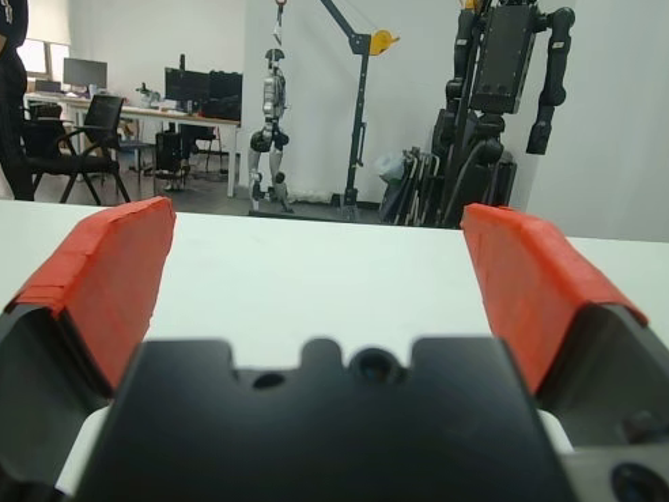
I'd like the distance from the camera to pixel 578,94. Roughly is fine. 233 centimeters
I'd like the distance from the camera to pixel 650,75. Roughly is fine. 227 centimeters
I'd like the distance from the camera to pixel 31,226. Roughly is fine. 49 centimeters
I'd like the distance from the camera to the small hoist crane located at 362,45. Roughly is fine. 262 centimeters
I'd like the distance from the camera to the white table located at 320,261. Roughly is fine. 51 centimeters
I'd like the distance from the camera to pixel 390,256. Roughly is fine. 57 centimeters
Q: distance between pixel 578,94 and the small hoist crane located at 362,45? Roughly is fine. 130 centimeters
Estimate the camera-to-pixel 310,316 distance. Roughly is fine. 37 centimeters
